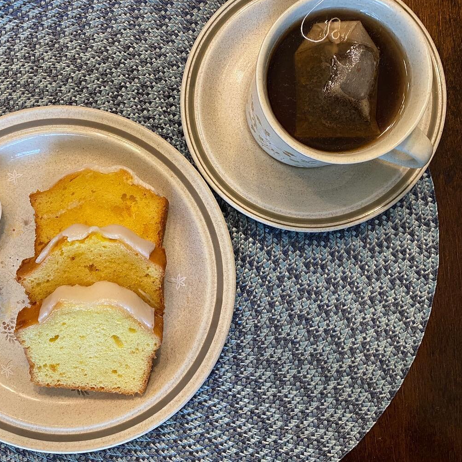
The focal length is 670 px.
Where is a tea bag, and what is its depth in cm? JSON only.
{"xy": [336, 84], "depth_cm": 34.7}
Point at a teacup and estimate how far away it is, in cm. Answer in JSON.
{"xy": [409, 117], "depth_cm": 33.9}
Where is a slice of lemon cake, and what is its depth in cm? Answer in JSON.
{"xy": [96, 263], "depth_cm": 40.5}
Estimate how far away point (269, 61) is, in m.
0.351
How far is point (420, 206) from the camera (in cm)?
43.0
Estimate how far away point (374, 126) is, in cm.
35.5
